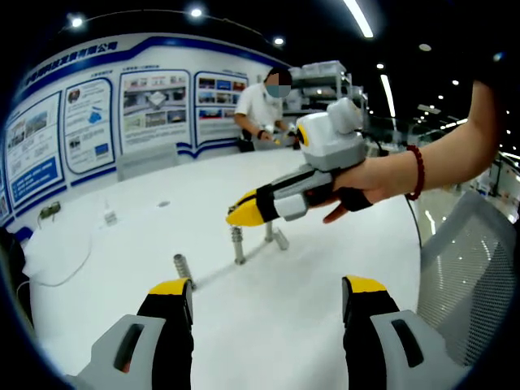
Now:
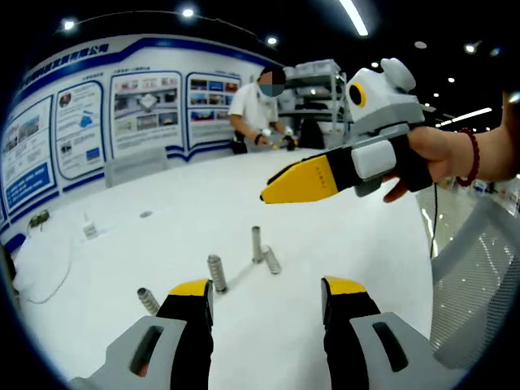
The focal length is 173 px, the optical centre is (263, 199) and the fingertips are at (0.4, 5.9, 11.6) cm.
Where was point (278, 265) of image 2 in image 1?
[287, 242]
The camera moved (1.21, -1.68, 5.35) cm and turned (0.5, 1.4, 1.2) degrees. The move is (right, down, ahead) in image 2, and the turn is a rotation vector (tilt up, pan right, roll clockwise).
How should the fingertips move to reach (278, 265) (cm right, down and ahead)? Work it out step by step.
Same point in image 1: (287, 242)
Lens distortion: too large to triangulate
Depth by eye ≈ 22.8 cm
Right of the camera ≈ 2.1 cm
Down from the camera ≈ 9.2 cm
Offset = (right, down, depth) − fingertips = (2.1, 9.2, 22.8) − (0.4, 5.9, 11.6) = (1.7, 3.3, 11.2) cm
Is that point where the fingertips would close? no
